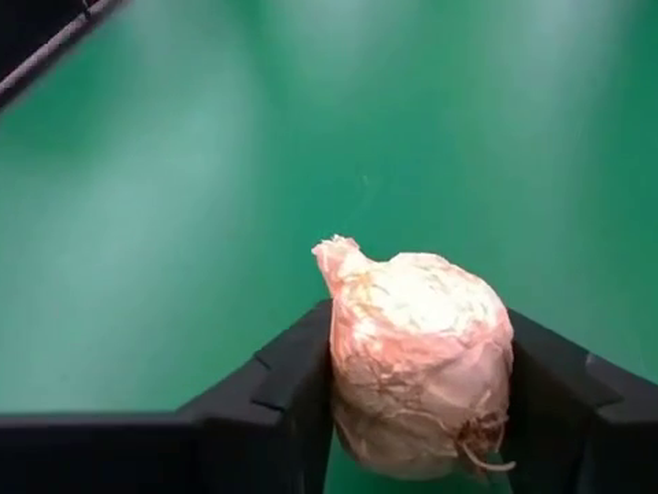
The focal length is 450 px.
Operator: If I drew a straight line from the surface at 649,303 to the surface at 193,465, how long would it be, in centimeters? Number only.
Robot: 13.5
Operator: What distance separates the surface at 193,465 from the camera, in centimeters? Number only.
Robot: 3.6
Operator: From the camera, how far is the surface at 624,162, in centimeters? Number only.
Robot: 15.6
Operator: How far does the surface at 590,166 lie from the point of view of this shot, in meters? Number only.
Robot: 0.157
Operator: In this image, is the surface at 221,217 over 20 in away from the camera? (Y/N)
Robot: N
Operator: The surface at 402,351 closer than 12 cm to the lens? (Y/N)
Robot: Y
